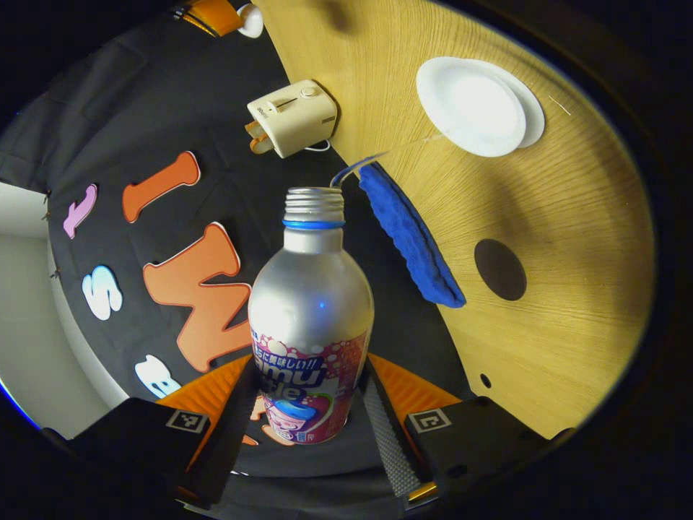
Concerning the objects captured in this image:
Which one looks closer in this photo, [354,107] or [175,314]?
[354,107]

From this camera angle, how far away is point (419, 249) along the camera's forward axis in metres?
0.386

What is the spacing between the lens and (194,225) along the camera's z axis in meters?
0.487

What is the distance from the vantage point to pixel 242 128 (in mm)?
497

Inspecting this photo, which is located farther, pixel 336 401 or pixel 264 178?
pixel 264 178

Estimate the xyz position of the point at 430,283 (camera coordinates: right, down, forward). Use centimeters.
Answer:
(15.6, 4.8, 40.4)

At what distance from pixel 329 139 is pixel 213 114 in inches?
13.57

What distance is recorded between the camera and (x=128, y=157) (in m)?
0.385

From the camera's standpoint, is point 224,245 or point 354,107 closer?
point 354,107

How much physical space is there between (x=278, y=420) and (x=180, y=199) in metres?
0.654

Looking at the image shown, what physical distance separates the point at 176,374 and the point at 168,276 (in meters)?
0.311

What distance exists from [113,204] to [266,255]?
1.968 feet

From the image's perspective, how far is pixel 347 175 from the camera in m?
0.564

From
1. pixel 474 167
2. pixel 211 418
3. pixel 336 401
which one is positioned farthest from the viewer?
pixel 474 167

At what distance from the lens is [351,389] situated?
11.2 centimetres

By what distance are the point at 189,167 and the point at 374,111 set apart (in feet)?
1.740

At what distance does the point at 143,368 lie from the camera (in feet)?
1.355

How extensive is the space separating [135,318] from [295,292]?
684mm

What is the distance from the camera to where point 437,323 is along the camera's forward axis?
50.5 cm

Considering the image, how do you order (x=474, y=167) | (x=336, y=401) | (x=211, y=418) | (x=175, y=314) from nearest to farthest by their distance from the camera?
(x=211, y=418) → (x=336, y=401) → (x=474, y=167) → (x=175, y=314)

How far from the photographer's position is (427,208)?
34.8cm

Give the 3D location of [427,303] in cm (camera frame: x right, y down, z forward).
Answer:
(19.5, 11.4, 51.3)

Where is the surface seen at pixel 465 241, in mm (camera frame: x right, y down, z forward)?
(172, -30, 297)
